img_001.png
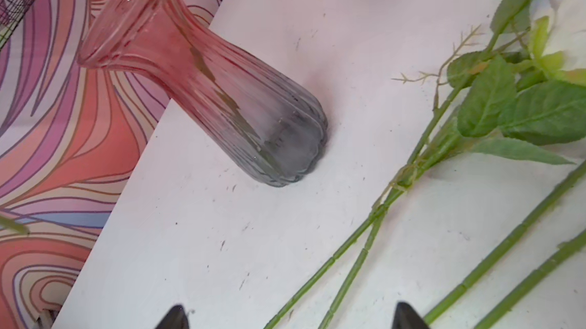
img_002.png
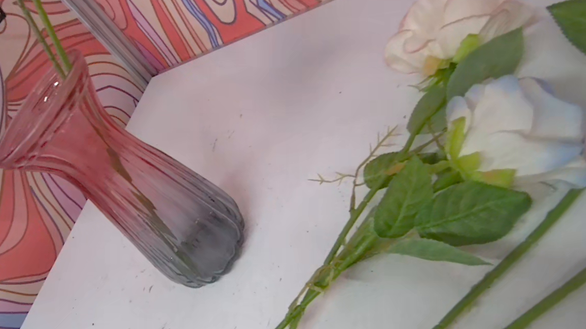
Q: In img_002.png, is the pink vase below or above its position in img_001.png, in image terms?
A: below
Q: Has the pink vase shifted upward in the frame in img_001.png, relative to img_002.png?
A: yes
